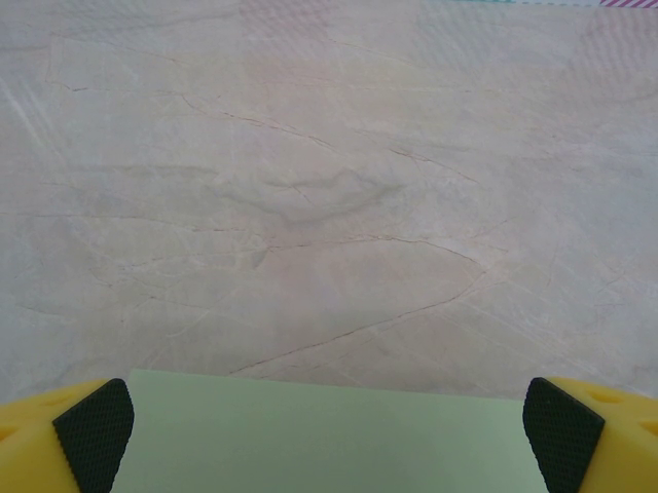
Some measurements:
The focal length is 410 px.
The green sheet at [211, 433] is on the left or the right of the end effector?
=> left
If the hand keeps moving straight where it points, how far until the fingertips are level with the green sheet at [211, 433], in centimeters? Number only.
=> 2.7
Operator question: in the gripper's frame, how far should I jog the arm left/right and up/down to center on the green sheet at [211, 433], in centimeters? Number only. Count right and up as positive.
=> -3.9, -4.5
